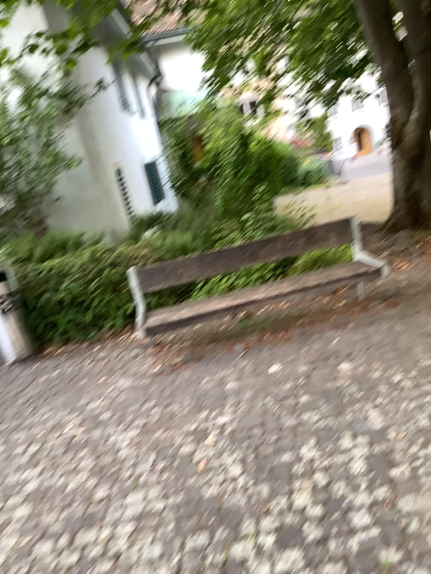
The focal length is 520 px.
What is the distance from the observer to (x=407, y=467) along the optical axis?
89.8 inches

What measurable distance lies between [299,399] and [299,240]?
1.87 metres

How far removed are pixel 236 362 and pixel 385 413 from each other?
1.36 meters

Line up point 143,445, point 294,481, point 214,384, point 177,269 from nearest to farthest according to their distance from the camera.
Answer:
1. point 294,481
2. point 143,445
3. point 214,384
4. point 177,269

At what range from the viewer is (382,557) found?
1.84 m

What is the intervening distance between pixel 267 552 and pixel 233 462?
64 centimetres

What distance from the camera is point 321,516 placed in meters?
2.10

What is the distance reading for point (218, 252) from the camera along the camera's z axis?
4484 mm

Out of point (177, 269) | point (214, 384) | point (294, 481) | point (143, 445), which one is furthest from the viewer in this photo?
point (177, 269)

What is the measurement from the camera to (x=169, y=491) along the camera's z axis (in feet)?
8.09

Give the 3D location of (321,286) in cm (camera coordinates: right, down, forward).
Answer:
(85, 0, 416)

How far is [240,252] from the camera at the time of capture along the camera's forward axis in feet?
14.8

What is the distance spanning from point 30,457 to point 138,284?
1.70 metres

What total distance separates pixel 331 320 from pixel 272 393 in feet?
4.47

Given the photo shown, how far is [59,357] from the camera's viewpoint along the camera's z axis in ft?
16.0

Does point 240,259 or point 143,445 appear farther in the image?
point 240,259

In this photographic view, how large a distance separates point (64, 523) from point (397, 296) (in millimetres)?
3301

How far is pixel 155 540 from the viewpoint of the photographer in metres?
2.16

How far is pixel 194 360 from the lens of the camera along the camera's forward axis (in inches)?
161

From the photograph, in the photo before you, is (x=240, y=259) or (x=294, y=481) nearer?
(x=294, y=481)

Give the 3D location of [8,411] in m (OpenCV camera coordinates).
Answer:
(-1.50, 0.90, 3.81)

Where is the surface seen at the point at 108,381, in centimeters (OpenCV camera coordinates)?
(-82, 73, 401)

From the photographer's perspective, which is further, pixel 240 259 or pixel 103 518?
pixel 240 259
